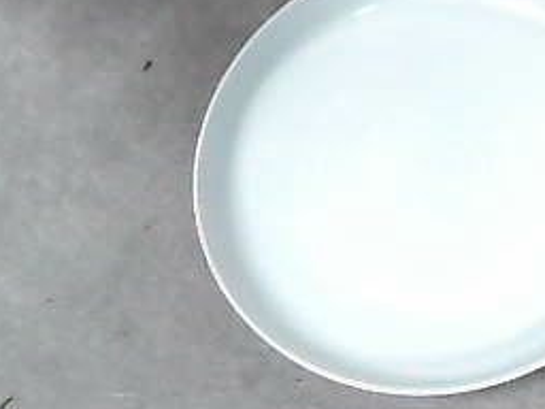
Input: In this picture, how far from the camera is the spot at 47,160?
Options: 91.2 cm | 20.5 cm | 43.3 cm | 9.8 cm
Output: 43.3 cm
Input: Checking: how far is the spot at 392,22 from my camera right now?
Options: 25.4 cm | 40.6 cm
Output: 40.6 cm
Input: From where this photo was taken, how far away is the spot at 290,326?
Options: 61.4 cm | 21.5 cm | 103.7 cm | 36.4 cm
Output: 36.4 cm
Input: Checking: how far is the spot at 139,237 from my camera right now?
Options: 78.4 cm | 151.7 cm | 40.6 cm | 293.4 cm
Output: 40.6 cm
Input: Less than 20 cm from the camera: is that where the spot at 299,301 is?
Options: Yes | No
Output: No
